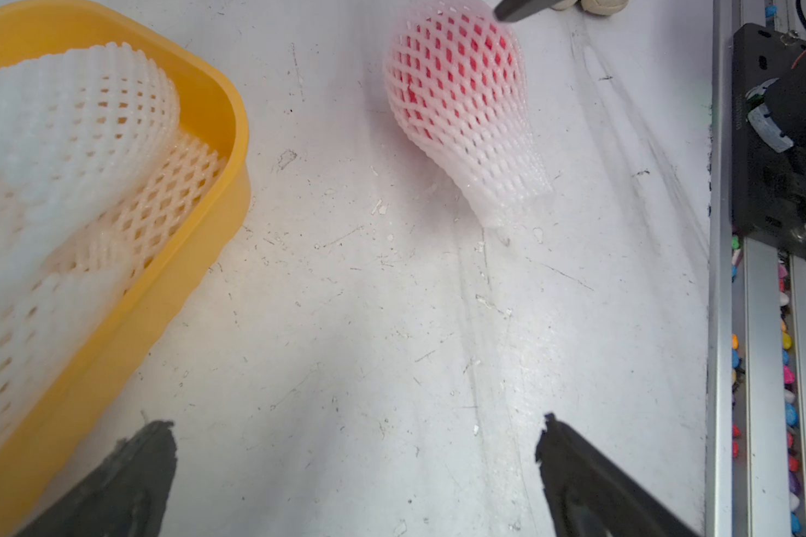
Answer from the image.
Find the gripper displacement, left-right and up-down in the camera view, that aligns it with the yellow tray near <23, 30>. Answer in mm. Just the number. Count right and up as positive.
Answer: (-182, +90)
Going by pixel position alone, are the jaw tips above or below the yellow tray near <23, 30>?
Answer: below
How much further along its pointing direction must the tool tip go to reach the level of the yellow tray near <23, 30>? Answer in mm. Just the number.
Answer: 161
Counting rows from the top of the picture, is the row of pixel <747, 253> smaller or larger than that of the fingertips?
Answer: smaller
